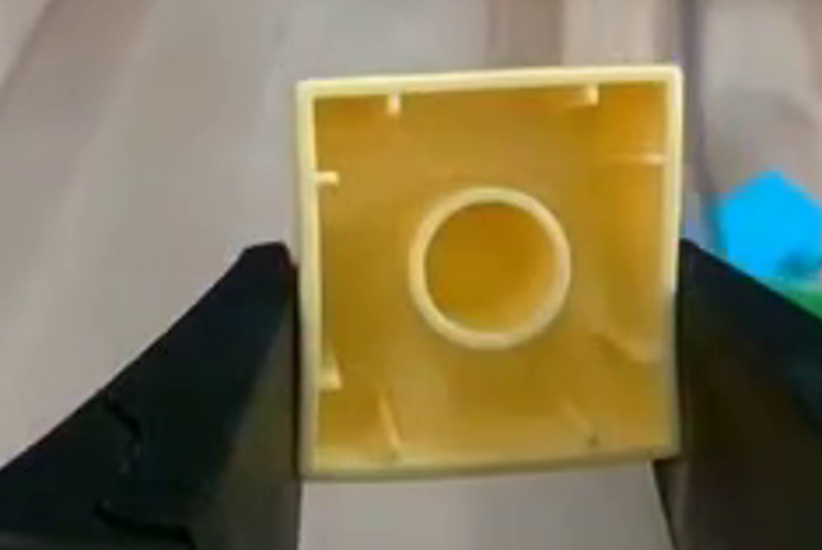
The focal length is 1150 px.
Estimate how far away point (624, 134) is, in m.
0.09
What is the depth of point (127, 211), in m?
0.30
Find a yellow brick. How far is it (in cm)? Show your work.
Location: (491, 271)
Endpoints: (488, 73), (493, 472)
Size in pixels = √((493 - 488)² + (472 - 73)²) = 399 px
Actual size ≈ 3.2 cm
Depth = focal length · actual size / size in pixels = 1150 · 3.2 / 399 = 9.2 cm
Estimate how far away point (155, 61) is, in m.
0.34
